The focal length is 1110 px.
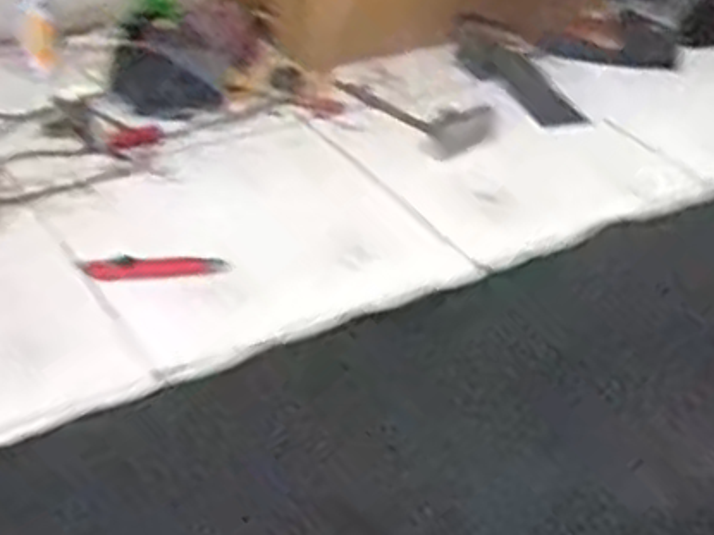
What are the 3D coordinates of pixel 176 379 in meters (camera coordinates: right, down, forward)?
(-0.176, 0.109, 1.096)

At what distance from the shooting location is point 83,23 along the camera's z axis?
5.585 ft

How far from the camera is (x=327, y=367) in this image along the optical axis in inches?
44.69

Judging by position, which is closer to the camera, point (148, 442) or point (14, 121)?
point (148, 442)

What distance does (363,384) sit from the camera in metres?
1.129

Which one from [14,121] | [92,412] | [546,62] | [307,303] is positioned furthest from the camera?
[546,62]

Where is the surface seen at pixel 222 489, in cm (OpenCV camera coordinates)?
(-12.7, 21.1, 106.4)

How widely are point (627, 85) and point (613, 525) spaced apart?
84.8cm

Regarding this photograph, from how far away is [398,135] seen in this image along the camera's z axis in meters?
1.500

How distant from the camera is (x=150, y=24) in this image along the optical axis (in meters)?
1.730

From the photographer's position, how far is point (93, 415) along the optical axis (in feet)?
3.435

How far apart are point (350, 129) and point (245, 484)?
23.13 inches

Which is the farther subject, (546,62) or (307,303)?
(546,62)

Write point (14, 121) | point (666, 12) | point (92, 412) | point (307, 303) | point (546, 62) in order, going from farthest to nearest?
point (666, 12) > point (546, 62) > point (14, 121) > point (307, 303) > point (92, 412)

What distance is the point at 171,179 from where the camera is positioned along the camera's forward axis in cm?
145.1

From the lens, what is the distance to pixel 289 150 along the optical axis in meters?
1.500

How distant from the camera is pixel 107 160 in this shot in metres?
1.469

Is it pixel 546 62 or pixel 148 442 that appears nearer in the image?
pixel 148 442

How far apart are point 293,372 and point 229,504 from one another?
14.5cm

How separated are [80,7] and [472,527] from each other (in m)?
1.009

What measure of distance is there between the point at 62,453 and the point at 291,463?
0.215m

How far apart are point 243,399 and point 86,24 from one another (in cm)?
84.9

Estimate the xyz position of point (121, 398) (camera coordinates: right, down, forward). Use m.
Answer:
(-0.225, 0.125, 1.078)
